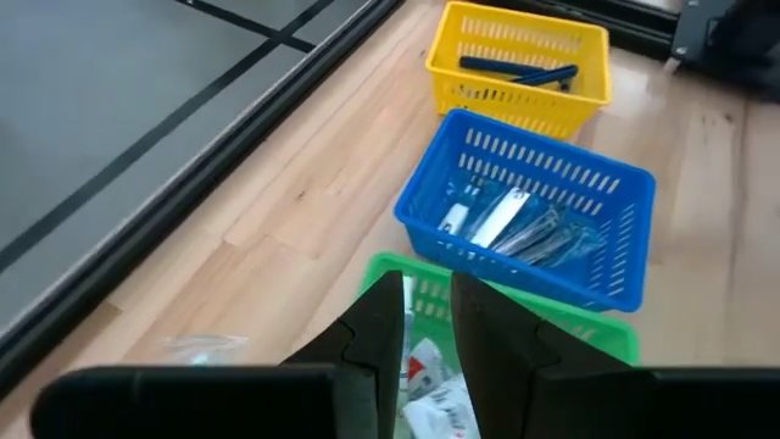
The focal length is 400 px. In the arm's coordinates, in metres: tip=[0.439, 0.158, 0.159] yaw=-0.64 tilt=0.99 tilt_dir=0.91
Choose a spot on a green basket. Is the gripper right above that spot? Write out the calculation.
Green basket: pixel (607, 334)
Going straight down, the gripper lands at: (403, 415)
Gap right in the image ≈ 0.112 m
Gap up in the image ≈ 0.031 m
Image right, in the arm's axes = (cos(yaw), sin(yaw)) = (cos(-0.64), sin(-0.64)) = (0.802, -0.597)
Image up, in the arm's axes = (-sin(yaw), cos(yaw)) = (0.597, 0.802)
Move = gap right × image right + gap up × image up = 0.112 × (0.802, -0.597) + 0.031 × (0.597, 0.802) = (0.108, -0.042) m
New position = tip + move = (0.439, 0.158) + (0.108, -0.042) = (0.547, 0.116) m
Length of the move = √(0.108² + (-0.042)²) = 0.116 m
Lined up (within 0.02 m)? 0.116 ≥ 0.02, so no
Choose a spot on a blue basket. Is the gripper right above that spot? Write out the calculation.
Blue basket: pixel (605, 188)
Going straight down, the gripper lands at: (403, 415)
Gap right in the image ≈ 0.151 m
Gap up in the image ≈ 0.146 m
Image right, in the arm's axes = (cos(yaw), sin(yaw)) = (cos(-0.64), sin(-0.64)) = (0.802, -0.597)
Image up, in the arm's axes = (-sin(yaw), cos(yaw)) = (0.597, 0.802)
Move = gap right × image right + gap up × image up = 0.151 × (0.802, -0.597) + 0.146 × (0.597, 0.802) = (0.208, 0.027) m
New position = tip + move = (0.439, 0.158) + (0.208, 0.027) = (0.647, 0.185) m
Length of the move = √(0.208² + 0.027²) = 0.210 m
Lined up (within 0.02 m)? 0.210 ≥ 0.02, so no
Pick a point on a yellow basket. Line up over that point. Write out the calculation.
Yellow basket: pixel (483, 31)
Going straight down, the gripper lands at: (403, 415)
Gap right in the image ≈ 0.085 m
Gap up in the image ≈ 0.344 m
Image right, in the arm's axes = (cos(yaw), sin(yaw)) = (cos(-0.64), sin(-0.64)) = (0.802, -0.597)
Image up, in the arm's axes = (-sin(yaw), cos(yaw)) = (0.597, 0.802)
Move = gap right × image right + gap up × image up = 0.085 × (0.802, -0.597) + 0.344 × (0.597, 0.802) = (0.274, 0.225) m
New position = tip + move = (0.439, 0.158) + (0.274, 0.225) = (0.713, 0.383) m
Length of the move = √(0.274² + 0.225²) = 0.355 m
Lined up before the move (within 0.02 m)? 0.355 ≥ 0.02, so no
